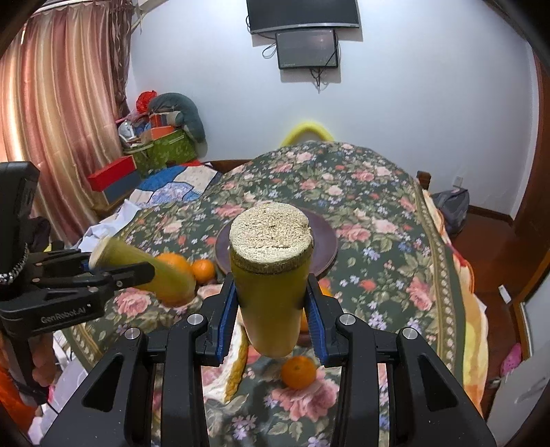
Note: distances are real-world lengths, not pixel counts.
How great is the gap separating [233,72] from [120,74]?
46.80 inches

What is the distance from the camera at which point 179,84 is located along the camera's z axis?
1.399 meters

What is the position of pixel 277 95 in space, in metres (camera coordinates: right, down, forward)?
(0.060, -0.935, 1.289)

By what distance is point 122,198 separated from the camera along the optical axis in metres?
0.948

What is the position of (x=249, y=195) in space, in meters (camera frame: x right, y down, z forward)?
(-0.046, -0.079, 0.507)

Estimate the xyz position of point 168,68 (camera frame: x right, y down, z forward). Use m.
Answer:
(-0.874, -1.394, 1.322)

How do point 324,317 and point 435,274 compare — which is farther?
point 435,274

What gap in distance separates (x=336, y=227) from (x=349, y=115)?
4.018ft

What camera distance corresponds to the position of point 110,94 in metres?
1.217

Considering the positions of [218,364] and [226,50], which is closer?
[218,364]

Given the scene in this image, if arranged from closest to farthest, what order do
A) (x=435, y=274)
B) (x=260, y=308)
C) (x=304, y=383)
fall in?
(x=260, y=308)
(x=304, y=383)
(x=435, y=274)

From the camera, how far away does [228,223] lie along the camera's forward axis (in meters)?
0.377

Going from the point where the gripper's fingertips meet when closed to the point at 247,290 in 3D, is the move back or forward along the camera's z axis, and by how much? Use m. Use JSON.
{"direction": "back", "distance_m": 0.040}

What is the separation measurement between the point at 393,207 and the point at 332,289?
28.1 centimetres

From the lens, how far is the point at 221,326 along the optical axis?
7.6 centimetres

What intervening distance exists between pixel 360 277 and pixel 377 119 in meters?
1.346

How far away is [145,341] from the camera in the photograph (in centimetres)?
6.3

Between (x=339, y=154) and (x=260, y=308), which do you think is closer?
(x=260, y=308)

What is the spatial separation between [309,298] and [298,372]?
0.118 metres

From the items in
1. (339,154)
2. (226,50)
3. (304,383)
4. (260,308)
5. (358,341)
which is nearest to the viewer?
(358,341)

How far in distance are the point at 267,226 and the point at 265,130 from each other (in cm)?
157.2

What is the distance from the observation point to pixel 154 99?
4.521 feet

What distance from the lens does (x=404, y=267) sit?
28.3 cm

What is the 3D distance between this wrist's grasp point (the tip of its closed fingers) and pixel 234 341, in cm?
10.8

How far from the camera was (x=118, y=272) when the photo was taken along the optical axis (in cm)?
13.0

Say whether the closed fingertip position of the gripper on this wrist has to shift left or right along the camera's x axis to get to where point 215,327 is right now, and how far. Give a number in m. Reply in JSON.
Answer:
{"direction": "left", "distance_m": 0.022}

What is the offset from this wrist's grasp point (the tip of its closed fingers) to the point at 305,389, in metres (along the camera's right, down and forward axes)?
(0.035, 0.119, 0.031)
